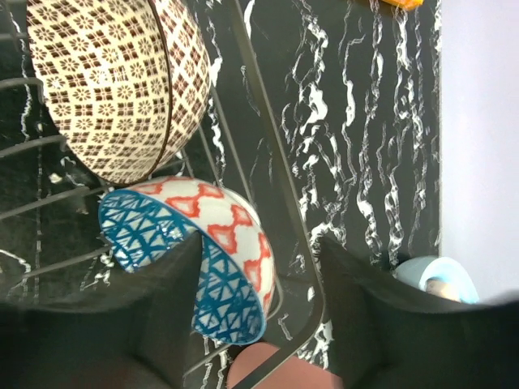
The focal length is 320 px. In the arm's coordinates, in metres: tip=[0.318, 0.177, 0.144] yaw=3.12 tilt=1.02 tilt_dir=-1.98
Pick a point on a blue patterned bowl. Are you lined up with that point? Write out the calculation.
Blue patterned bowl: pixel (152, 230)
Going straight down, the gripper lands at: (251, 238)
Gap right in the picture ≈ -0.029 m
Gap up in the picture ≈ 0.001 m
Picture right, in the arm's axes = (cos(yaw), sin(yaw)) = (cos(3.12), sin(3.12)) = (-1.000, 0.022)
Picture up, in the arm's axes = (-sin(yaw), cos(yaw)) = (-0.022, -1.000)
Move = gap right × picture right + gap up × picture up = -0.029 × (-1.000, 0.022) + 0.001 × (-0.022, -1.000) = (0.029, -0.002) m
Goal = tip + move = (0.318, 0.177) + (0.029, -0.002) = (0.347, 0.175) m
Distance to move = √(0.029² + (-0.002)²) = 0.029 m
Lined up (within 0.02 m)? 0.029 ≥ 0.02, so no
